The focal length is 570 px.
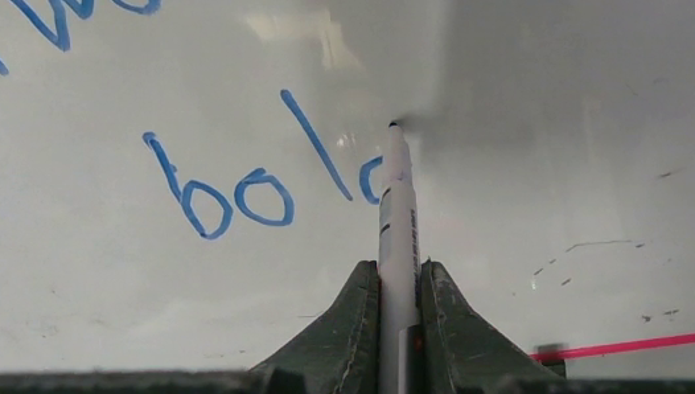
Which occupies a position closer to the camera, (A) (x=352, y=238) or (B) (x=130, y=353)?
(A) (x=352, y=238)

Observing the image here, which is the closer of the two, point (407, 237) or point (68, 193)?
point (407, 237)

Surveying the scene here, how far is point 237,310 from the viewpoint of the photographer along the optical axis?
25.2cm

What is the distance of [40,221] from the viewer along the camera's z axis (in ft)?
0.737

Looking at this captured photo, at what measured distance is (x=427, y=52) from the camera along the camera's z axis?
0.168 m

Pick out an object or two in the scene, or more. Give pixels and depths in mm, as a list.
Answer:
- white marker (398, 200): 149 mm

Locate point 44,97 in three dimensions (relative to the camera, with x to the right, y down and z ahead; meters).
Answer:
(-0.095, -0.031, 0.189)

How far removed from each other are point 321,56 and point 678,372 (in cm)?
23.1

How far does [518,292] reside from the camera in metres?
0.233

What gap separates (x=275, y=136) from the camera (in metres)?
0.192

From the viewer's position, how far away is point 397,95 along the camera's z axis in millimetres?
178

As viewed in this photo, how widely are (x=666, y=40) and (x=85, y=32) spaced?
0.169m

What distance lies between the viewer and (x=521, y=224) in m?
0.209

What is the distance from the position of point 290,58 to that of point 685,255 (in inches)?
6.63

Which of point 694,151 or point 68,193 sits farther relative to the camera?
point 68,193

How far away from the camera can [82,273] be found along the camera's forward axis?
0.243m

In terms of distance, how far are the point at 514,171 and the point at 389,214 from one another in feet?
0.223

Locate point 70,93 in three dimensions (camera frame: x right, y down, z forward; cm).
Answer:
(-8.6, -3.2, 18.7)
